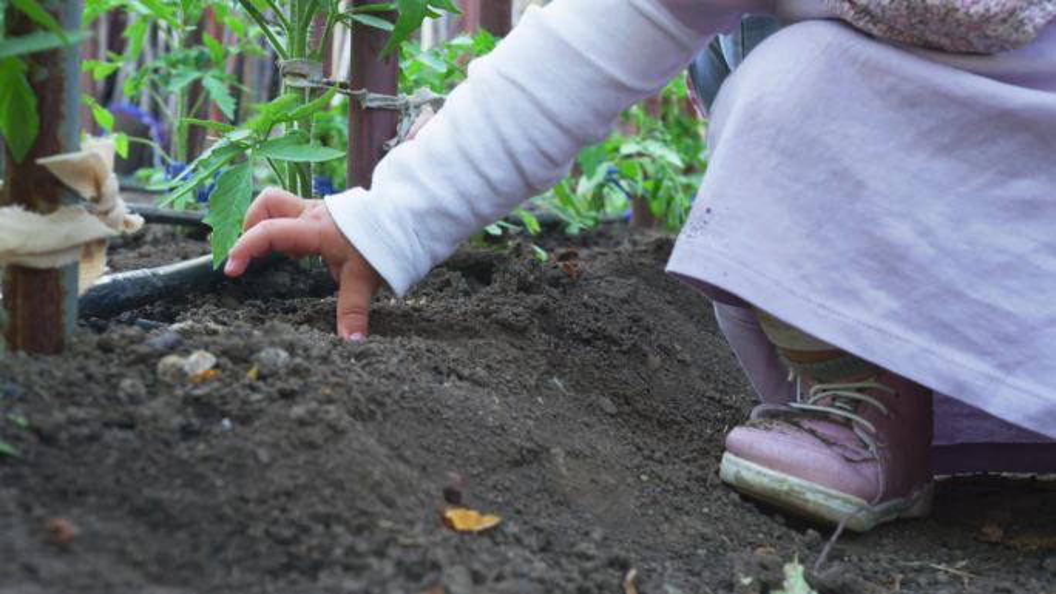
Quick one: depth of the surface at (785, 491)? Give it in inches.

Approx. 46.4 inches

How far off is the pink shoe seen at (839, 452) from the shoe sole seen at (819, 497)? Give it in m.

Approx. 0.043 metres

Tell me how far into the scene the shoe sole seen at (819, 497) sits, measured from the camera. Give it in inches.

Approx. 46.3 inches

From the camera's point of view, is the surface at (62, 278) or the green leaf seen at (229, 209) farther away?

The green leaf seen at (229, 209)

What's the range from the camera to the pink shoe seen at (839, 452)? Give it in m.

Approx. 1.205 metres

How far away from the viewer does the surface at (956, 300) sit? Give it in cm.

Approx. 116.6 centimetres

